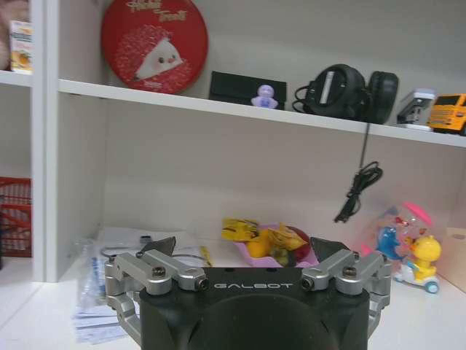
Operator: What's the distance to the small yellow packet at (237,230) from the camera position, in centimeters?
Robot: Roughly 66.0 cm.
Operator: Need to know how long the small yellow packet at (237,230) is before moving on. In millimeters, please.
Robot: I make the small yellow packet at (237,230) about 82 mm.
